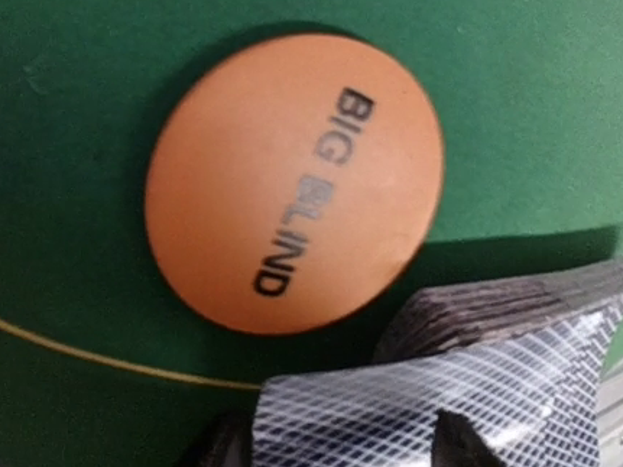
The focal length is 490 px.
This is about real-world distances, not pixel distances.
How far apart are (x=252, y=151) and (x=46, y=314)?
0.133ft

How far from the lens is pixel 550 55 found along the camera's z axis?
0.087m

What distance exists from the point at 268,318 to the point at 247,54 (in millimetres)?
42

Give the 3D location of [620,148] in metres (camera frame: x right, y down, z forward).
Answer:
(0.082, -0.021, 0.111)

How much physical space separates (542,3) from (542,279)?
60mm

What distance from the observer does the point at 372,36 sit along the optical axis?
0.070 m

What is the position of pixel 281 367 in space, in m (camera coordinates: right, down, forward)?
(-0.006, 0.026, 0.092)

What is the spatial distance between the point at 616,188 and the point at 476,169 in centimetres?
5.9

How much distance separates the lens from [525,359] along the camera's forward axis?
10.0 centimetres

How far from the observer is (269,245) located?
0.241 ft

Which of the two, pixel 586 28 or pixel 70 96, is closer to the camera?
pixel 70 96

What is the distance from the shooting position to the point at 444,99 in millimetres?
81

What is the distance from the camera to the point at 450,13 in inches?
2.91

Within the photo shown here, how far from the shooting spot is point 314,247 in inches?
3.04

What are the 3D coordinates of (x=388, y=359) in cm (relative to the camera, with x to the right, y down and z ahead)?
(1.5, 2.6, 9.8)

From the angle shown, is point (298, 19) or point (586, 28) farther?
point (586, 28)

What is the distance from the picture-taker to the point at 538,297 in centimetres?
9.4

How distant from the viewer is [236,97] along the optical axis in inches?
2.44

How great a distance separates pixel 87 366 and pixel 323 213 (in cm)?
4.7

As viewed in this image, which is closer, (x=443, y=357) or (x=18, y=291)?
(x=18, y=291)
